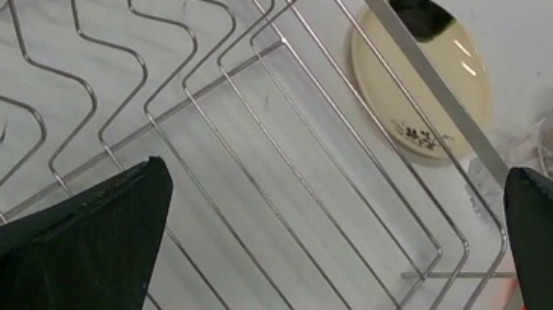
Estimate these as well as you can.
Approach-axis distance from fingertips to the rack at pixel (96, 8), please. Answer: 20.5 cm.
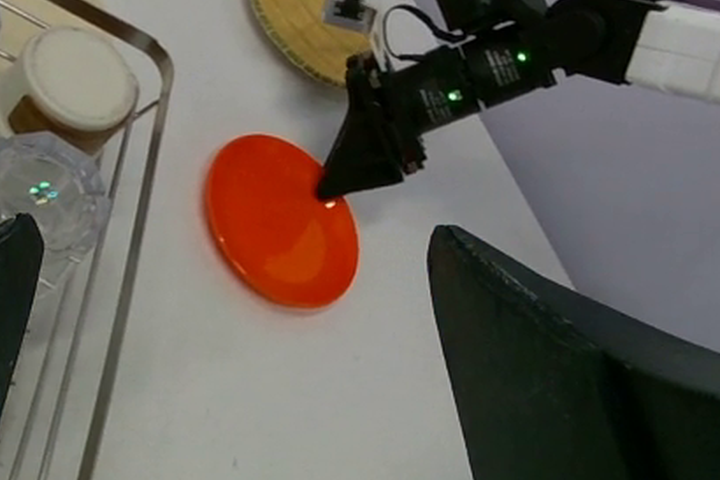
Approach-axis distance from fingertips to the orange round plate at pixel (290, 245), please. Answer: 21.6 cm.
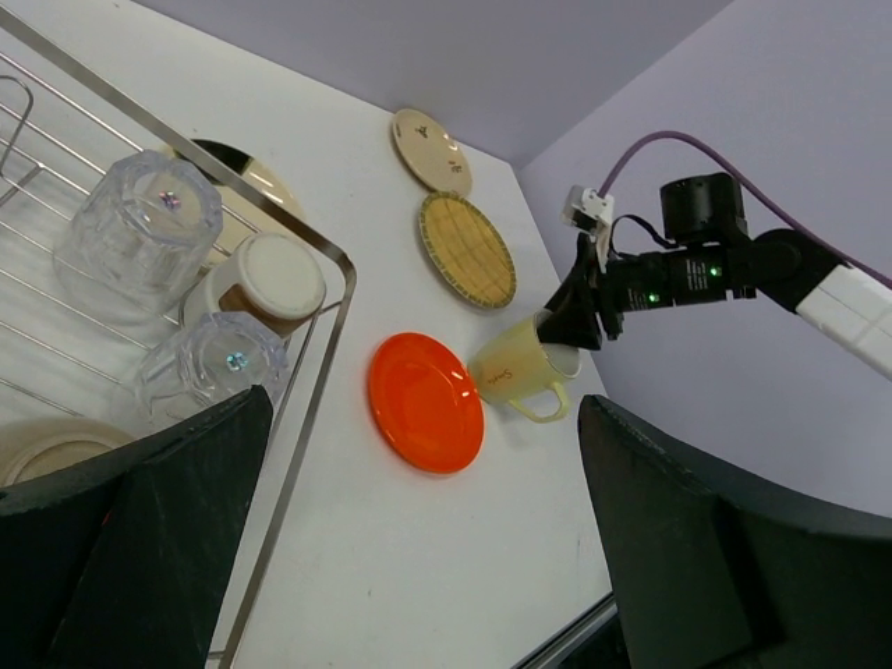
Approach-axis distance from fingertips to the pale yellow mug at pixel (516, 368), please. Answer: 26.7 cm.
